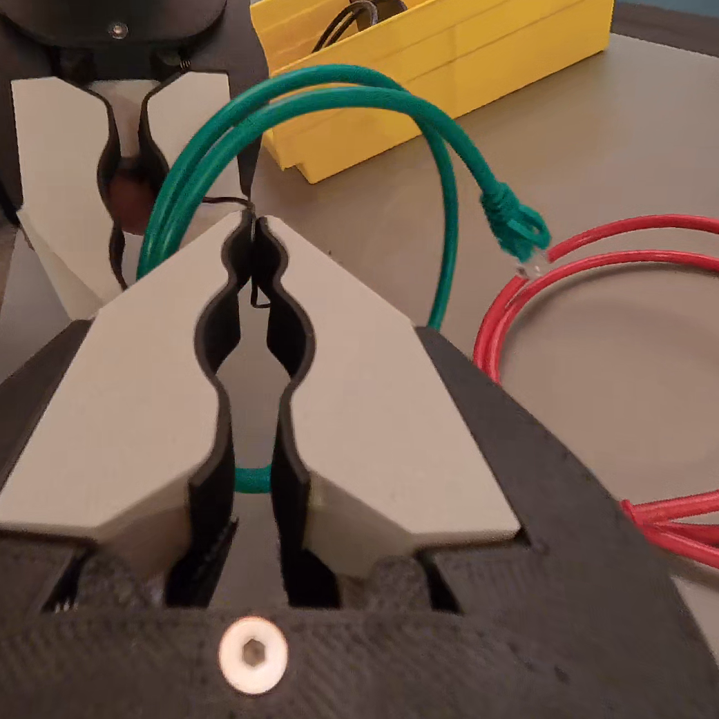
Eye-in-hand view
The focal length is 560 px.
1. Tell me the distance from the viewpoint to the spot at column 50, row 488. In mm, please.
65 millimeters from the camera.
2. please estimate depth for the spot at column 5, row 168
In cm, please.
13.2 centimeters or so.
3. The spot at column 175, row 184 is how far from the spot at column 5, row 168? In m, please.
Around 0.052 meters, point to point.
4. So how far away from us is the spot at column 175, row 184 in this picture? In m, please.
0.130 meters from the camera.
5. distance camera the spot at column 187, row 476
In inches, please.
Looks like 2.7 inches.
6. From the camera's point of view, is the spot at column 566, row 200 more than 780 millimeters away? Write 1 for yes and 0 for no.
0
